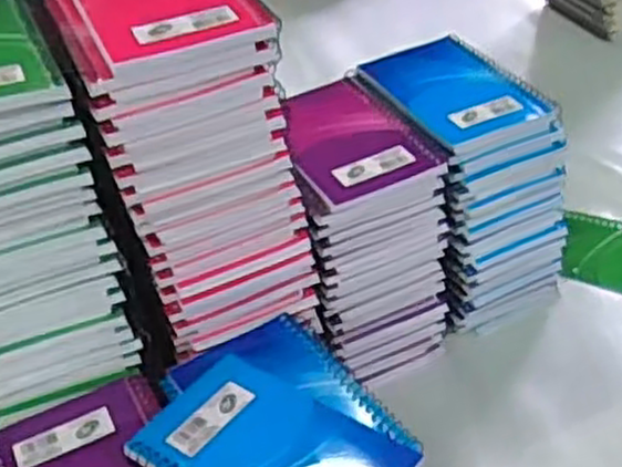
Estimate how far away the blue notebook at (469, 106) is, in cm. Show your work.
Endpoints: (357, 70), (558, 121)
True span ≈ 14.5 cm
Apparent span = sqrt((558 - 357)^2 + (121 - 70)^2) = 207 px
Focal length ≈ 850 px
Depth = focal length * true span / apparent span = 850 * 14.5 / 207 = 59.5 cm
